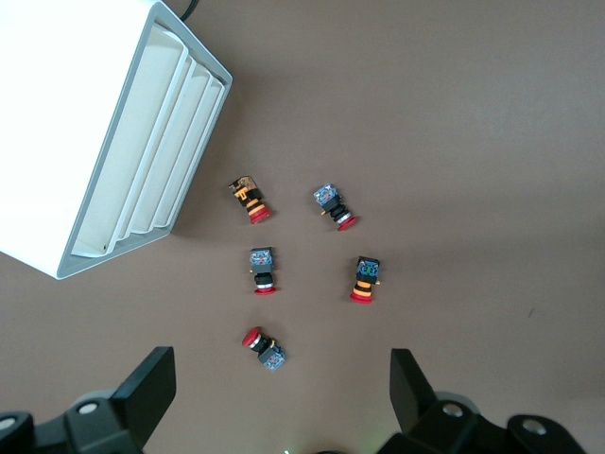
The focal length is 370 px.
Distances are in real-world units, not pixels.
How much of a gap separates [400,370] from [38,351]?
0.80 metres

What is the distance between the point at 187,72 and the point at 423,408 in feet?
1.49

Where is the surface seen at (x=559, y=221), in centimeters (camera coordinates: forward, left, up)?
(61.5, -43.0, 1.6)

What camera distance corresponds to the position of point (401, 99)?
593 mm

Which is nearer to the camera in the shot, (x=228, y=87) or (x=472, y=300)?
(x=228, y=87)

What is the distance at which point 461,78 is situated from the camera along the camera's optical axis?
58.5cm

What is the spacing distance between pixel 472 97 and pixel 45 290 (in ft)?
2.70

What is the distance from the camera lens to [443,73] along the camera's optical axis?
584mm

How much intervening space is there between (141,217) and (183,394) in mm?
377

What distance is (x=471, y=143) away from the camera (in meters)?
0.60

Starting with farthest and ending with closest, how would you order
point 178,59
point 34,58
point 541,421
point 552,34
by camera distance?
1. point 552,34
2. point 178,59
3. point 34,58
4. point 541,421

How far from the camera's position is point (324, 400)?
2.251 ft

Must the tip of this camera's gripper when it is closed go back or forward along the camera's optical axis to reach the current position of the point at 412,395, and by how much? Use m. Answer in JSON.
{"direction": "back", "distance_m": 0.048}

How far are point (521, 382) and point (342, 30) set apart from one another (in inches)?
27.16

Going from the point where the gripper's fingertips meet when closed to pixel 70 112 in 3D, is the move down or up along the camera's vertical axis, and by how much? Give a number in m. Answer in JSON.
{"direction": "up", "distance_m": 0.171}

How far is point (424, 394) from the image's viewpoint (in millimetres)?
115

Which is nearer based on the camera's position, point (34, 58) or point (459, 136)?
point (34, 58)

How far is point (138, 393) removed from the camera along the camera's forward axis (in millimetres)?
119

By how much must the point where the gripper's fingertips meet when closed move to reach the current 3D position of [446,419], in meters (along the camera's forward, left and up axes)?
(-0.064, -0.049, 0.010)

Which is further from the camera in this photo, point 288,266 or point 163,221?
point 288,266

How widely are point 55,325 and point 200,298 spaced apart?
288 millimetres

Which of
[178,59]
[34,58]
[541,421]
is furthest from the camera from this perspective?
[178,59]

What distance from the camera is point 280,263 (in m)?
0.65

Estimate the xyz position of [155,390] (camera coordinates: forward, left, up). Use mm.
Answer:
(132, 55, -58)

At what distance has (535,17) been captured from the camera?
0.57 m

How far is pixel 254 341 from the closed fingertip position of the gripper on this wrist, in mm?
504

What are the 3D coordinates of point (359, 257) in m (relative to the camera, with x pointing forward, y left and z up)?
(0.638, -0.094, -0.046)
